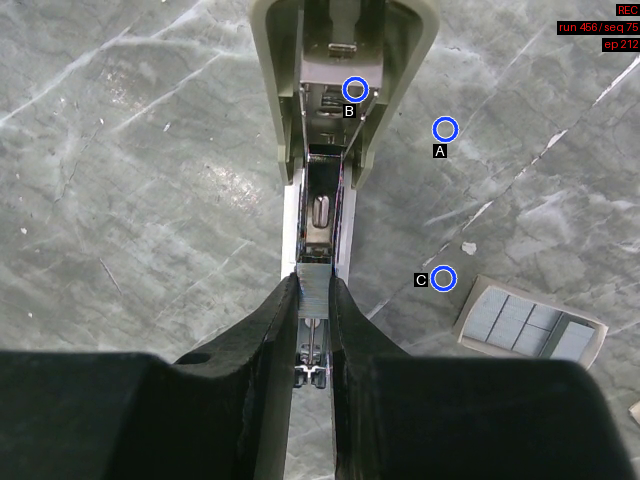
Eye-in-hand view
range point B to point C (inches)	4.7
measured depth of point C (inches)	7.1
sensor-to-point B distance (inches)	3.1
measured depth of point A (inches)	6.4
